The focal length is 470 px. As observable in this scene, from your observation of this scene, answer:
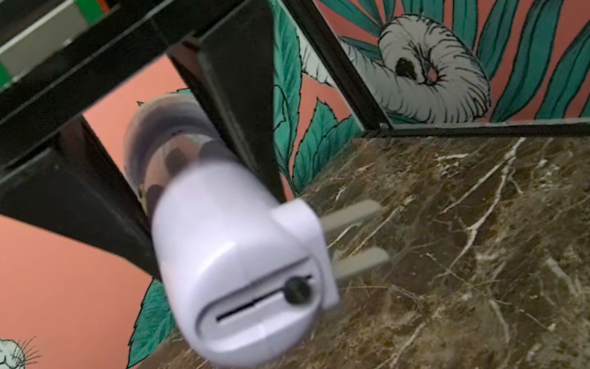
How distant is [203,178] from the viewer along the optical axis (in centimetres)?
12.1

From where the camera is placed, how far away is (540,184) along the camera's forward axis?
0.498 m

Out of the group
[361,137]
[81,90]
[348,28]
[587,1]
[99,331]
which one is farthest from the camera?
[361,137]

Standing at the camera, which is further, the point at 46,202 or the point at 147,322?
the point at 147,322

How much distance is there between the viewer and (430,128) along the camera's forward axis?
80.7cm

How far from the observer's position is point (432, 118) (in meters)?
0.792

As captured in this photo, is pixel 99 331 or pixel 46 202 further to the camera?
pixel 99 331

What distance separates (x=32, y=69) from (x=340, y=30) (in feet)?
2.440

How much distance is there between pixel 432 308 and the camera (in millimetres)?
453

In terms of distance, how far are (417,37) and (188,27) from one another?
2.092 feet

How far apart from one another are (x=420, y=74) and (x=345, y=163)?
16.1 centimetres

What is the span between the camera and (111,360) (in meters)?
0.680

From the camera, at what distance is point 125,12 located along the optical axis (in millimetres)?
92

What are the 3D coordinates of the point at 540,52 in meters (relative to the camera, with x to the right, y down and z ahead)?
(0.262, -0.139, 0.581)

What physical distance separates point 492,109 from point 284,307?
0.651 metres

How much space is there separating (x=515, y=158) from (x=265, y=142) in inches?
18.70

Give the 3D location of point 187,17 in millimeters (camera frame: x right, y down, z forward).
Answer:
(-23, -34, 98)

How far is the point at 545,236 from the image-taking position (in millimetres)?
448

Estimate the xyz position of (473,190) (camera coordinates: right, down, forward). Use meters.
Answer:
(0.179, 0.004, 0.544)

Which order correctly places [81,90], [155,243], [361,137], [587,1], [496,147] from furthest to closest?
[361,137] > [496,147] > [587,1] > [155,243] > [81,90]

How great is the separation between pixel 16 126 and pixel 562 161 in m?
0.513

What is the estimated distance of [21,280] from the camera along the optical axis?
613mm

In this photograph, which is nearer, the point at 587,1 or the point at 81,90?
the point at 81,90
